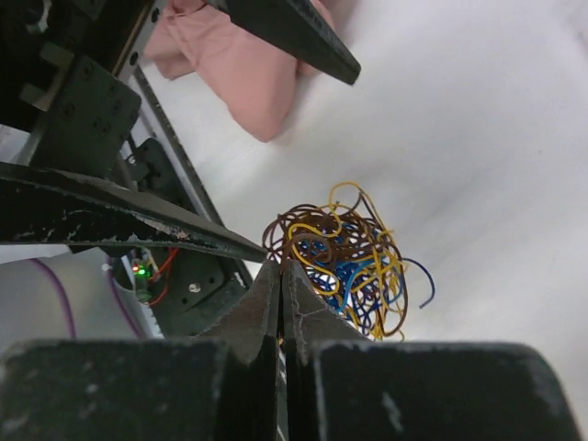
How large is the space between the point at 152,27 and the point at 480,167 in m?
0.269

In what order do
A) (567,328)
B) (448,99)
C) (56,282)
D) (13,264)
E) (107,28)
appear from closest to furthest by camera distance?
(107,28)
(567,328)
(448,99)
(56,282)
(13,264)

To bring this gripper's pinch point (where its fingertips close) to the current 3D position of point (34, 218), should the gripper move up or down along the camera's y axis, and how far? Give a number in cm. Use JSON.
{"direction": "up", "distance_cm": 1.8}

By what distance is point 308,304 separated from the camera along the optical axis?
9.8cm

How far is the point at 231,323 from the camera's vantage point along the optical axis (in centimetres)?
8.6

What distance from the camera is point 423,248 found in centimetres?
33.7

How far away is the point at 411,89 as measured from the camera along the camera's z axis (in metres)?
0.355

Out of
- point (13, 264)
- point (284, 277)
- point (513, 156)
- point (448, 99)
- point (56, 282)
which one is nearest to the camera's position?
point (284, 277)

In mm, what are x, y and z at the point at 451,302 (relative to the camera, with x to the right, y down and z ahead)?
(128, 67, 323)

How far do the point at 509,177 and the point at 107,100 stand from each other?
295 mm

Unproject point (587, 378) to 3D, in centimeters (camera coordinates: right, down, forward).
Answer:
(20.8, 11.2, 28.3)

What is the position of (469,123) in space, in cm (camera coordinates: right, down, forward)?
(14.6, -8.1, 33.3)

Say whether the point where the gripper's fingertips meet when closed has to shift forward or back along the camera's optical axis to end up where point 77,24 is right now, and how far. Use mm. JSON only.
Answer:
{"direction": "back", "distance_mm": 22}

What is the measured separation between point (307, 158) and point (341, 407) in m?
0.365

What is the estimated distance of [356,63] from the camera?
6.19 inches

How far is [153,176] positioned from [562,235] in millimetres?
396

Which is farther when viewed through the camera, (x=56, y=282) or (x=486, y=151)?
(x=56, y=282)

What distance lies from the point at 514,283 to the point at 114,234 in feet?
0.965

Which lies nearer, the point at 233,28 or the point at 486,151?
the point at 486,151

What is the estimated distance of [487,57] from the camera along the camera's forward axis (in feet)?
1.092

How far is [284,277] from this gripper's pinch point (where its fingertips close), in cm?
2.8

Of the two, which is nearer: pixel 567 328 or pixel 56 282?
pixel 567 328

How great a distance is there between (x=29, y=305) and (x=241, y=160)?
0.365 m

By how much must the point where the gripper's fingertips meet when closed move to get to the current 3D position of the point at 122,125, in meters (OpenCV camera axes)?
(-0.065, -0.056, 0.011)

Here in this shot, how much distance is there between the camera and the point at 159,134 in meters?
0.465

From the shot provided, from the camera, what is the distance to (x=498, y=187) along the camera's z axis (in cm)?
31.9

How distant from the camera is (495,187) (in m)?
0.319
